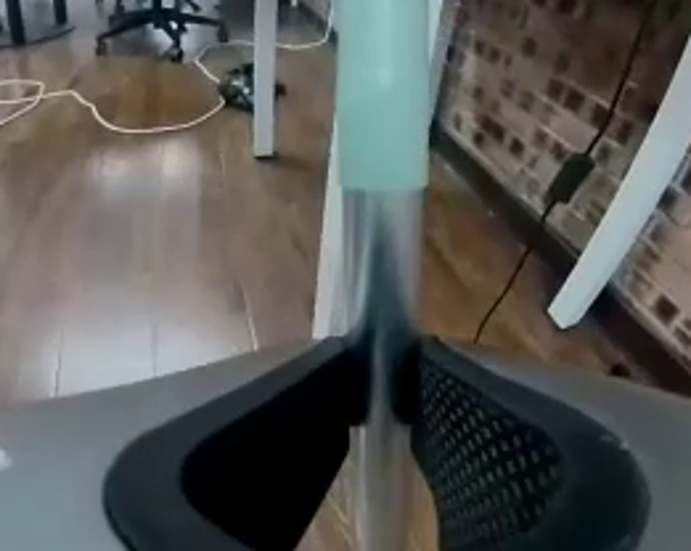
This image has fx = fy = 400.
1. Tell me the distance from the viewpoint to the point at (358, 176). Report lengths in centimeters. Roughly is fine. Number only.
10
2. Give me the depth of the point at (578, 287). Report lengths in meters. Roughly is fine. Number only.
0.71
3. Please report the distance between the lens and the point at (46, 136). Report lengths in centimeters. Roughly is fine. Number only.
104
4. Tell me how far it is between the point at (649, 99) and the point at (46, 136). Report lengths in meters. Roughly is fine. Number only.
1.56
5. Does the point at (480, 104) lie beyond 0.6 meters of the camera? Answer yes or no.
Yes.
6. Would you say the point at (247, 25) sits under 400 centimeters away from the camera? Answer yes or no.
Yes.
